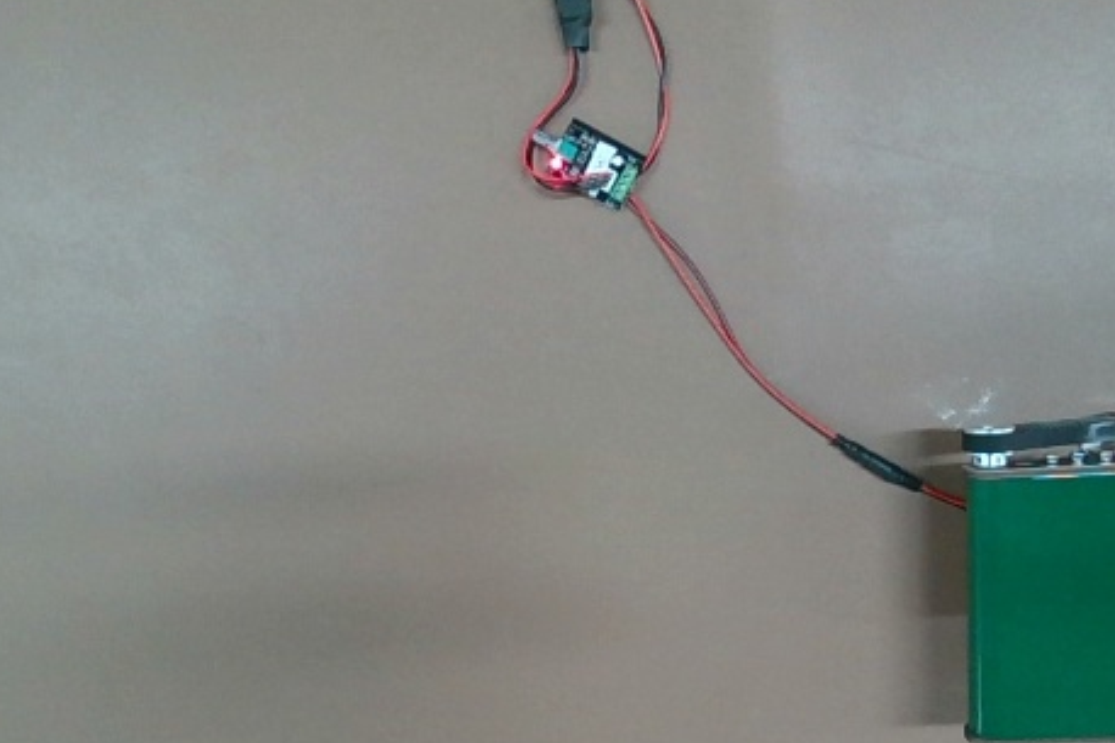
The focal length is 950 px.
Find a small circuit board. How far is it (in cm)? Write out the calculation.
Position in the image: (602, 166)
Edges: (551, 141), (635, 187)
Span in the image = sqrt((635 - 551)**2 + (187 - 141)**2) = 96 px
Physical span ~ 5.5 cm
Distance from the camera = focal length * physical span / span in the image = 950 * 5.5 / 96 = 54.4 cm
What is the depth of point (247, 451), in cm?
59.4
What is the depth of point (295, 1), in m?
0.551
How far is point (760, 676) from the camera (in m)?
0.599
